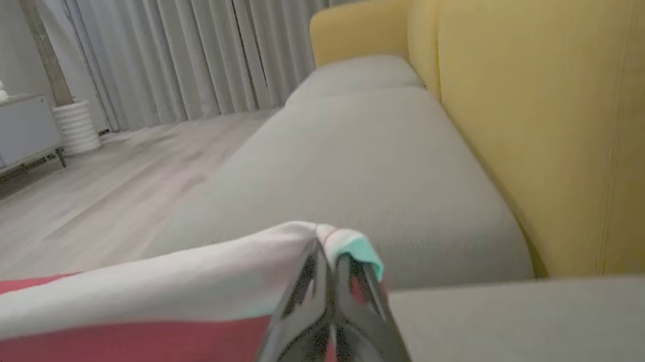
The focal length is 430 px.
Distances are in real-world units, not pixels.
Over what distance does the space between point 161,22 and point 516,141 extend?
3.613m

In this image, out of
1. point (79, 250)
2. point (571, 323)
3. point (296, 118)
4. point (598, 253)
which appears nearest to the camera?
point (571, 323)

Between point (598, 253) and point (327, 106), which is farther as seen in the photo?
point (327, 106)

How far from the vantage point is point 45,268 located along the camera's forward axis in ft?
4.837

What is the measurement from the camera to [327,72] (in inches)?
90.04

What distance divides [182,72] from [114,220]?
2.248 m

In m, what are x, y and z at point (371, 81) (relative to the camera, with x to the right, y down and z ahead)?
(0.193, -0.389, 1.727)

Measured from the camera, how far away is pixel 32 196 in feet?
7.834

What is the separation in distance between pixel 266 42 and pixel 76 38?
1.620 metres

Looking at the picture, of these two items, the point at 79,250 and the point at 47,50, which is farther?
the point at 47,50

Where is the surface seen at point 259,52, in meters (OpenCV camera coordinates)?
(-0.516, -1.048, 3.637)

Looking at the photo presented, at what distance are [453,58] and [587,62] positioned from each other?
0.790 meters

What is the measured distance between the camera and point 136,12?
3.635m

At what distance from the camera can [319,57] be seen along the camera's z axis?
2965 millimetres

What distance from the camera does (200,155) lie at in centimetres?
257.7

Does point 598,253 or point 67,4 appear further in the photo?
point 67,4

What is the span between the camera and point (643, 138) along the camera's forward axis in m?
0.409

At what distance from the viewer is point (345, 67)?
2.275 metres

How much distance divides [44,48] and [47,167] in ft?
2.744

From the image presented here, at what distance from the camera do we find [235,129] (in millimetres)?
3101

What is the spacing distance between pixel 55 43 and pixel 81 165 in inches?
49.95

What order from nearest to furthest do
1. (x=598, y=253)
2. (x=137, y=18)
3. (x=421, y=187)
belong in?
1. (x=598, y=253)
2. (x=421, y=187)
3. (x=137, y=18)

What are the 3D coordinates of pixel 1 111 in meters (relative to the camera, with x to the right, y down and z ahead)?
(-1.821, -0.396, 2.478)
